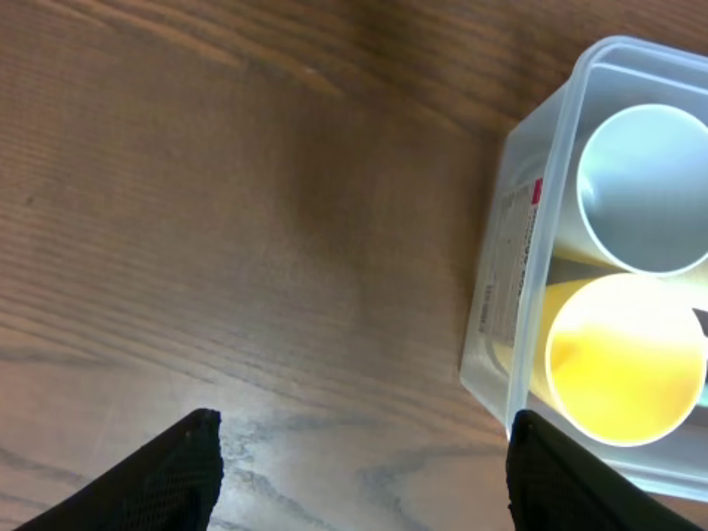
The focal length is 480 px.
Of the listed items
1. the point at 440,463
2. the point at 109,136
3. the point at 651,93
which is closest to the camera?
the point at 651,93

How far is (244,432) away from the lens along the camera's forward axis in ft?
0.903

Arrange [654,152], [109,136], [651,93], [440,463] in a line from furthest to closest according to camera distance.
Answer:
[440,463] → [109,136] → [654,152] → [651,93]

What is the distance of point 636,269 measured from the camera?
0.676ft

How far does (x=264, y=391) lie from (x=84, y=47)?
8.61 inches

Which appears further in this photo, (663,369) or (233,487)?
(233,487)

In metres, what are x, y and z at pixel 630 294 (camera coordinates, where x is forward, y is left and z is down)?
(0.216, -0.126, 0.013)

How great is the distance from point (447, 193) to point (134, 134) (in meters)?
0.184

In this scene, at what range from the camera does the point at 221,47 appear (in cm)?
27.6

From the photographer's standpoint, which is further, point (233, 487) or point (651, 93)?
point (233, 487)

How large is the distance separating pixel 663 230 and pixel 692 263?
36 millimetres

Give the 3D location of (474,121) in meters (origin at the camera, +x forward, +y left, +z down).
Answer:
(0.293, -0.074, -0.088)

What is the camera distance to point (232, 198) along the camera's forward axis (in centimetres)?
27.6

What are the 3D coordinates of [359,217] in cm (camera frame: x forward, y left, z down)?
(28.4, -0.3, -2.8)

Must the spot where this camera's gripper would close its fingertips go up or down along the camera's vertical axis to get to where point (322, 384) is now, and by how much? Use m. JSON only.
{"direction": "down", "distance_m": 0.036}

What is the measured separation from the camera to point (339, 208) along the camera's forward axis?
0.283 meters

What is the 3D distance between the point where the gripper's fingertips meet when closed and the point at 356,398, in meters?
0.193

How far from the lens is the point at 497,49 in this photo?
29.5 cm

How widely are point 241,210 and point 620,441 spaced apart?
22.2 centimetres

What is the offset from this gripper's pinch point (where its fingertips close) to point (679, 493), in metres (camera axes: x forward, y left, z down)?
(0.102, -0.137, 0.061)

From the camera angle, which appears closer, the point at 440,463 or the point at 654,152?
the point at 654,152

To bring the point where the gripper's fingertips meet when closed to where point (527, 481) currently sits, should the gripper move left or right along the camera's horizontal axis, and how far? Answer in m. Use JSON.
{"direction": "right", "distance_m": 0.031}

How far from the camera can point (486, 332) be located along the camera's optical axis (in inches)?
10.02

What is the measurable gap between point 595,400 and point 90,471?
274 mm

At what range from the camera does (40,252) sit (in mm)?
263

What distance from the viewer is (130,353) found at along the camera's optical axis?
268 mm

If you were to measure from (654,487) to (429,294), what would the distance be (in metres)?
0.143
